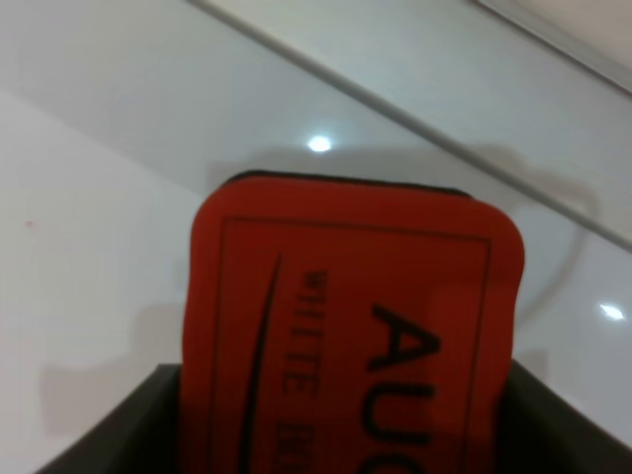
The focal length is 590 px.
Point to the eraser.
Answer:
[351, 326]

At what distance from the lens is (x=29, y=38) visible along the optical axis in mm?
196

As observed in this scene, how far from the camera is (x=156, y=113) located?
7.90 inches

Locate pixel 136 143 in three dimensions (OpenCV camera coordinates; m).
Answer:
(-0.060, -0.033, 0.202)

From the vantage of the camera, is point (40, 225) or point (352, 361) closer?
point (352, 361)

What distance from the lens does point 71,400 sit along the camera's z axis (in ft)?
0.705

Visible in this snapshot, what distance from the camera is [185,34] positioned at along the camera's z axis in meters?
0.197

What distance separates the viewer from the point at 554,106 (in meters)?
0.205

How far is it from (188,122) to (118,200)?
0.119 feet

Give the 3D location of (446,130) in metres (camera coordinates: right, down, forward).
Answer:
(0.045, -0.038, 0.204)

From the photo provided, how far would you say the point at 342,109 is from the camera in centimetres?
20.3

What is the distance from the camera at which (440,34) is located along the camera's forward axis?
20.0 cm

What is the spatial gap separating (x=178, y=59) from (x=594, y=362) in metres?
0.180

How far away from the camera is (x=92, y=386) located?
214 mm

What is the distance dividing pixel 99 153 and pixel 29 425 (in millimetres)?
101

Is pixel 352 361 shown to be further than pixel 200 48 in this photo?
No

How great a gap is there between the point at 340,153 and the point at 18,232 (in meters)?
0.114
